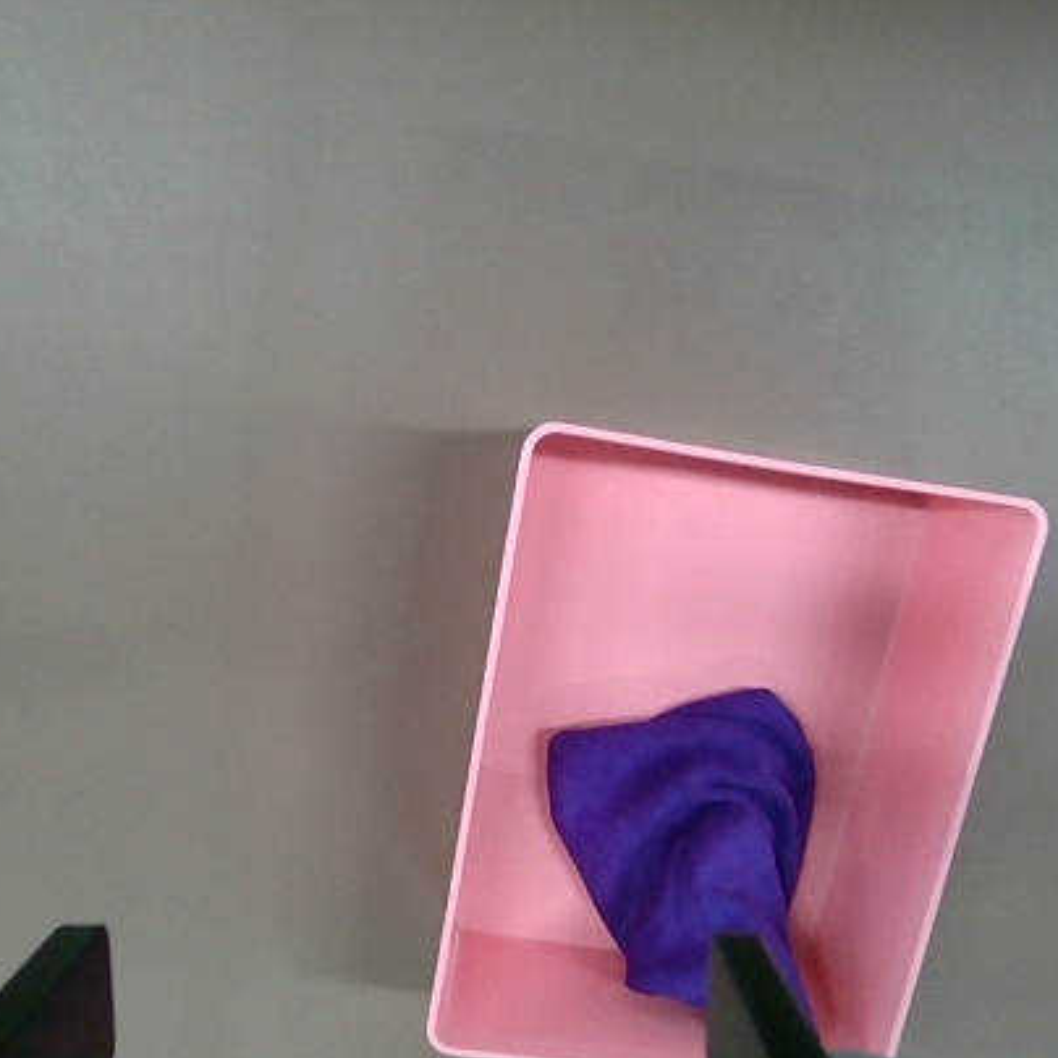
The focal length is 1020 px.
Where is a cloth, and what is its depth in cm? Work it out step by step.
Position in the image: (682, 810)
Edges: (680, 705), (680, 999)
Size in the image = 999 - 705 = 294 px
Actual size ~ 15.8 cm
Distance from the camera = focal length * actual size / size in the image = 1020 * 15.8 / 294 = 54.8 cm
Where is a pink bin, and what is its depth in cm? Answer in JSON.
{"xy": [676, 574], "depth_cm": 55.9}
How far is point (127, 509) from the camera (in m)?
0.54
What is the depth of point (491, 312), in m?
0.53
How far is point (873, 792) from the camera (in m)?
0.57
